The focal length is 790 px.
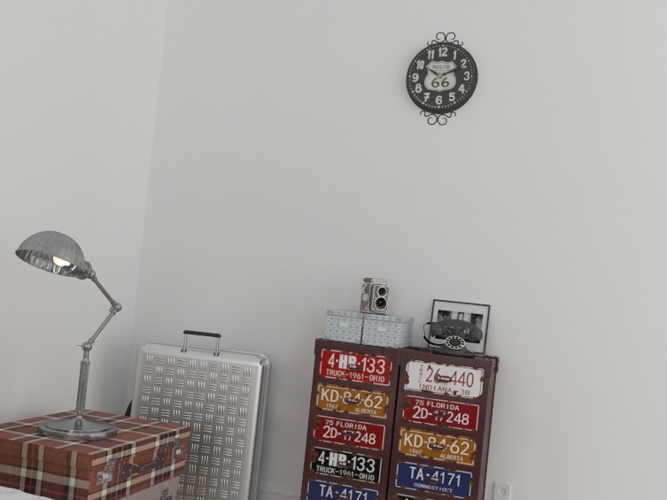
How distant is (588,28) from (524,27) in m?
0.27

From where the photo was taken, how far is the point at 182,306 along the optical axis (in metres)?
3.89

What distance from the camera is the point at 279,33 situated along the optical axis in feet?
12.6

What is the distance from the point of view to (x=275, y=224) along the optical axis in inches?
148

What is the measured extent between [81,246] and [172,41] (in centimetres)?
119

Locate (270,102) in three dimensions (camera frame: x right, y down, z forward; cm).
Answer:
(-30, -71, 382)

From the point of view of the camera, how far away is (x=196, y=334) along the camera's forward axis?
353 cm

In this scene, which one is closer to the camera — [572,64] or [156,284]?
[572,64]

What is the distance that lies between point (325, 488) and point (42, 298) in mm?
1428

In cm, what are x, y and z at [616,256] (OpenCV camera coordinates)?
(119, 3, 328)

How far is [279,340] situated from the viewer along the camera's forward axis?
12.2ft

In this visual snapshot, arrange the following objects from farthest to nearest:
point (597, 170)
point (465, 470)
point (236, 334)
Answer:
point (236, 334), point (597, 170), point (465, 470)

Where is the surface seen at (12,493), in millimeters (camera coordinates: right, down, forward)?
(-838, 637, 2058)

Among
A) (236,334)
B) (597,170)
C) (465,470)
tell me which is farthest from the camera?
(236,334)

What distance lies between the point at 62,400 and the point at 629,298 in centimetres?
248

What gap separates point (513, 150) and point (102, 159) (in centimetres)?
185

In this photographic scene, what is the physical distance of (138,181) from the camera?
3913 mm

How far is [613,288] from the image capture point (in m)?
3.27

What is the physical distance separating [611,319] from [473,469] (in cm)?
86

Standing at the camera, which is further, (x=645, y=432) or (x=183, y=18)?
(x=183, y=18)

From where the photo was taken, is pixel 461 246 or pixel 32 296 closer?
pixel 32 296

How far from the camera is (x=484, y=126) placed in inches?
137

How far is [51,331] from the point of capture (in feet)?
11.1
